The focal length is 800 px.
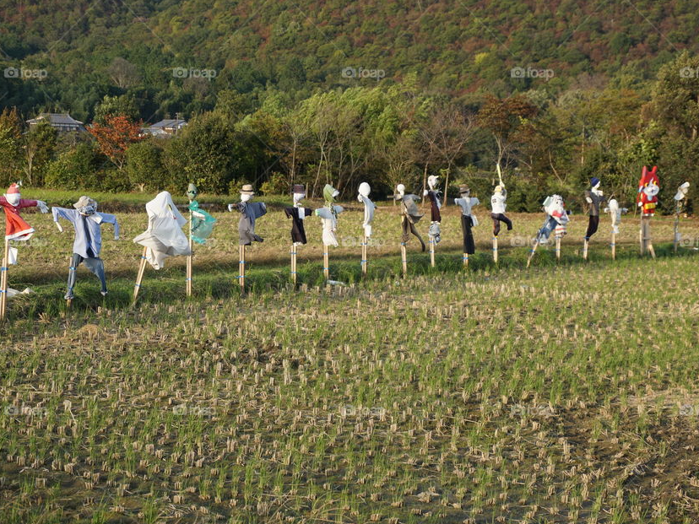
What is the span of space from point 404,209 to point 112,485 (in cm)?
1013

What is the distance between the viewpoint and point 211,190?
32256 mm

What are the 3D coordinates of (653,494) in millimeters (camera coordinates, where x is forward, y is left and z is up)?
(5476, -2080, -1587)

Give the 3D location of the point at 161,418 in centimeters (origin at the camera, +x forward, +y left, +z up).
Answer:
(649, 152, -127)

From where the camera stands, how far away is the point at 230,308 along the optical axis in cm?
1104

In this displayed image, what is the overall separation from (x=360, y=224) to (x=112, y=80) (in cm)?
4453

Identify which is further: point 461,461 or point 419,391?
point 419,391

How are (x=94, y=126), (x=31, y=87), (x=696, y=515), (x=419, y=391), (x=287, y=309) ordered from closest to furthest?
(x=696, y=515), (x=419, y=391), (x=287, y=309), (x=94, y=126), (x=31, y=87)

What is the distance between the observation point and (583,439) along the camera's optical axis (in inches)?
254

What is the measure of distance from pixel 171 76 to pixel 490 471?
212 feet

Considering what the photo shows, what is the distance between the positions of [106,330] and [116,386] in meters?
2.22

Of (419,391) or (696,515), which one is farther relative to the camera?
(419,391)

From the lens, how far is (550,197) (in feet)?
53.0

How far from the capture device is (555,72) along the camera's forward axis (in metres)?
65.6

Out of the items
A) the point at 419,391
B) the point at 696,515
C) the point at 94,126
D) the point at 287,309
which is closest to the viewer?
the point at 696,515

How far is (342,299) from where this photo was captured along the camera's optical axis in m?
12.0

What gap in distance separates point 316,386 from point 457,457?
6.22 ft

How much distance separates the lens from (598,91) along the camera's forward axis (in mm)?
51679

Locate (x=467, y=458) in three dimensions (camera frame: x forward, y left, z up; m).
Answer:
(5.98, -0.88, -1.47)

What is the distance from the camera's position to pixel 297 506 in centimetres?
510

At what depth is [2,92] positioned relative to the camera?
2113 inches

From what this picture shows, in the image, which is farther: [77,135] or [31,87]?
[31,87]

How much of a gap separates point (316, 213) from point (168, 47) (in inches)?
2658
